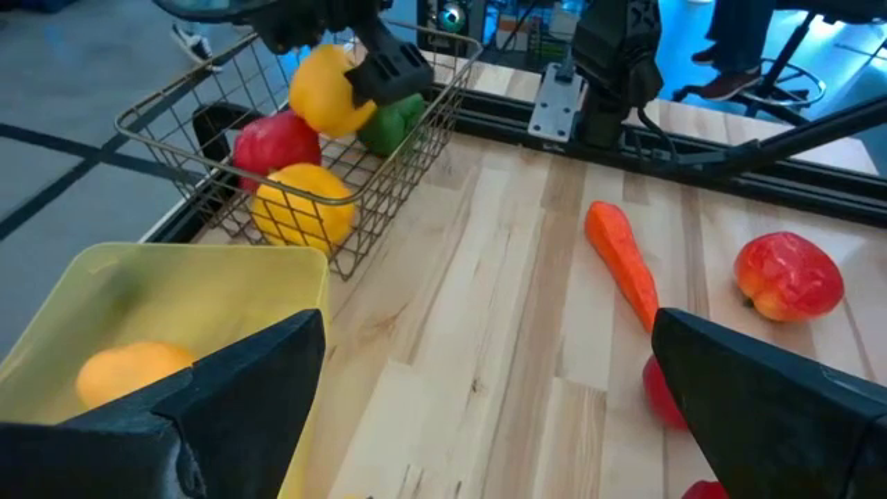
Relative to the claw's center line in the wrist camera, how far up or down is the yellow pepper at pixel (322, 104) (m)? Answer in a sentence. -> The TCP, moving up or down in the tool frame to center on the yellow pepper at pixel (322, 104), needs to go 0.045 meters up.
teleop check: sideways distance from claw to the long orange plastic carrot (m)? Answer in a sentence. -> The lateral move that lines the hand up with the long orange plastic carrot is 0.143 meters to the right.
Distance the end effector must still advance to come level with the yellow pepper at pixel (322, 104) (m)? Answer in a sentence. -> Depth-wise, along the approach, the yellow pepper at pixel (322, 104) lies in front of the fingers by 0.316 meters.
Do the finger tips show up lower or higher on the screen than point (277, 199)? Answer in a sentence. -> The finger tips are lower in the shot.
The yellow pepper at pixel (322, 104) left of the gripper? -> Yes.
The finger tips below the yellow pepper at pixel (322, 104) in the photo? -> Yes.
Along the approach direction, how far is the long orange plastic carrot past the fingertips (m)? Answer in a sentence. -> Moving straight along its axis, the tool tip reaches the level of the long orange plastic carrot after 0.320 meters.
